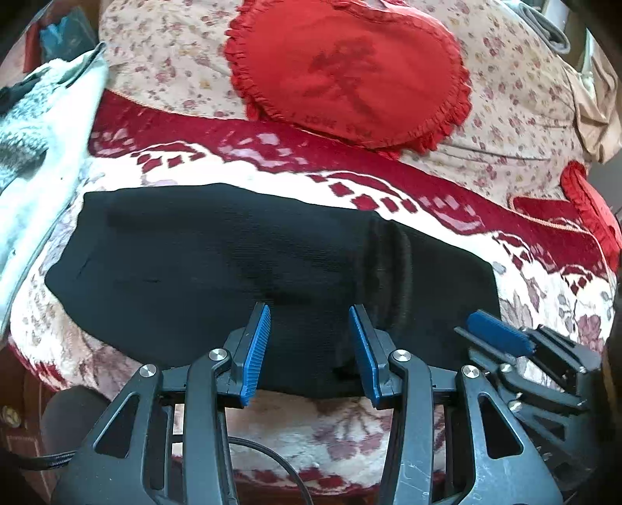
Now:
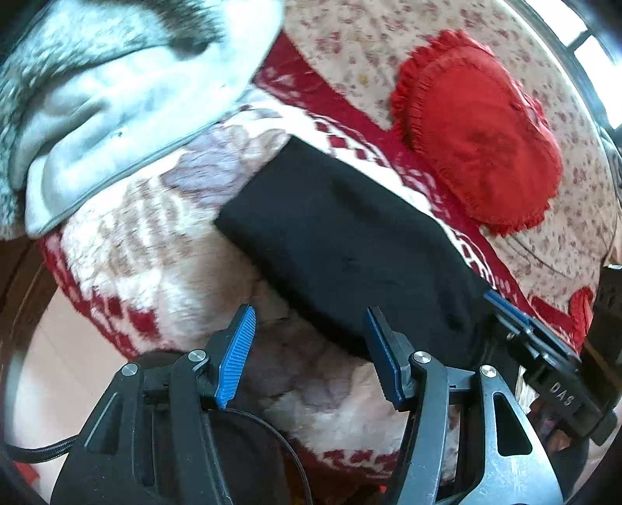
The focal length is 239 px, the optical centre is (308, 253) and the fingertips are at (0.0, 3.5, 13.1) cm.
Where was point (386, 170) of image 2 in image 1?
[203, 160]
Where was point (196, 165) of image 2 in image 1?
[52, 250]
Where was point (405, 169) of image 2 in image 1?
[232, 145]
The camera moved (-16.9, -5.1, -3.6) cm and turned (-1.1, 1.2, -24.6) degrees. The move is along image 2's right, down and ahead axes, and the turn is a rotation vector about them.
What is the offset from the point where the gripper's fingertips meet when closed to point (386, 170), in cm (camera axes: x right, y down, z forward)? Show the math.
In image 1: (203, 160)
Lens distortion: too large to triangulate
Depth ~ 27.6 cm
Right of the camera ~ 9.7 cm
Down from the camera ~ -10.4 cm
Offset = (right, down, depth) - fingertips = (9.7, -10.4, 27.6) - (0.0, 3.5, 13.1) = (9.7, -13.9, 14.5) cm
Would closing now pinch that exact spot? no
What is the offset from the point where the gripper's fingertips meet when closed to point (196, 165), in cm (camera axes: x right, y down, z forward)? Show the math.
In image 1: (52, 250)
Lens distortion: too large to triangulate
Depth ~ 17.8 cm
Right of the camera ~ -9.5 cm
Down from the camera ~ -7.5 cm
Offset = (right, down, depth) - fingertips = (-9.5, -7.5, 17.8) - (0.0, 3.5, 13.1) = (-9.5, -11.0, 4.7) cm
Would closing now pinch that exact spot? no
